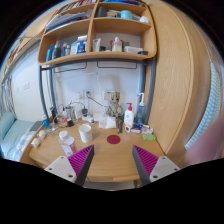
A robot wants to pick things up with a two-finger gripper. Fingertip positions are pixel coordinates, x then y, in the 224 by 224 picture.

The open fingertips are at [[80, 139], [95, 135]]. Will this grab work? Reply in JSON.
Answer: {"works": false, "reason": "slips"}

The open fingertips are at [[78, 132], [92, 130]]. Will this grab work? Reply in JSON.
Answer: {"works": true}

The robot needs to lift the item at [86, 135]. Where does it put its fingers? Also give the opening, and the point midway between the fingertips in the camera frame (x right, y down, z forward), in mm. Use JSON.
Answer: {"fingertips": [[78, 133], [92, 130]], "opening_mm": 90, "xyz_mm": [-162, 122, 502]}

